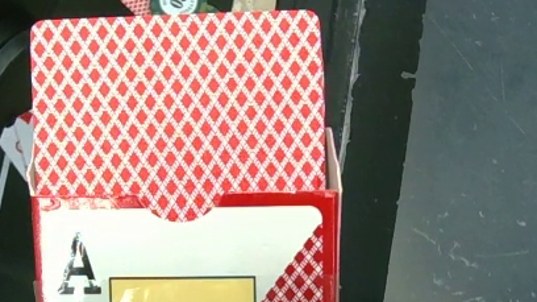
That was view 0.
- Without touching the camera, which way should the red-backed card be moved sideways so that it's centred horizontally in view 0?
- right
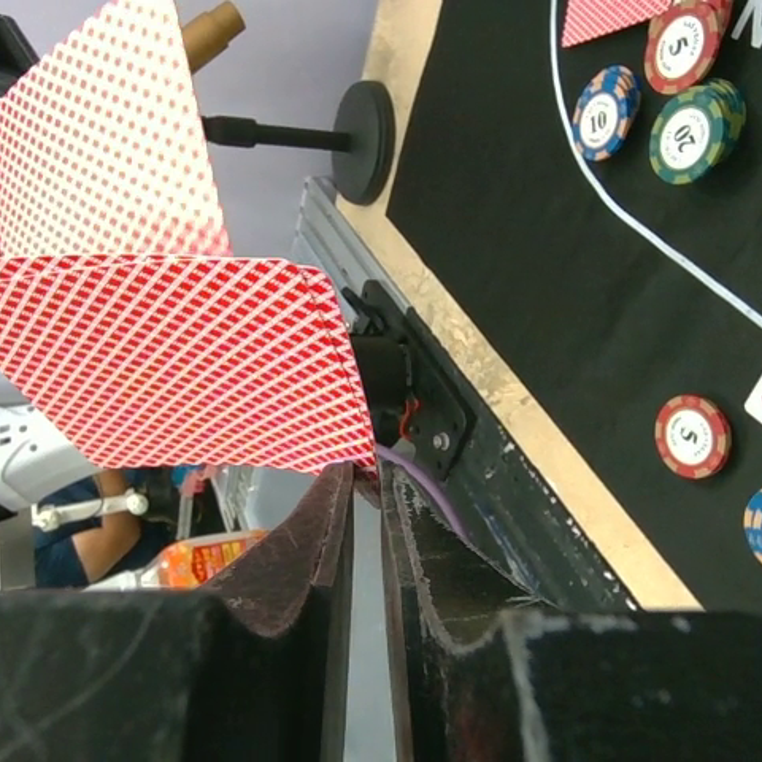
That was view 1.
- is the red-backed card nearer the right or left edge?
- left
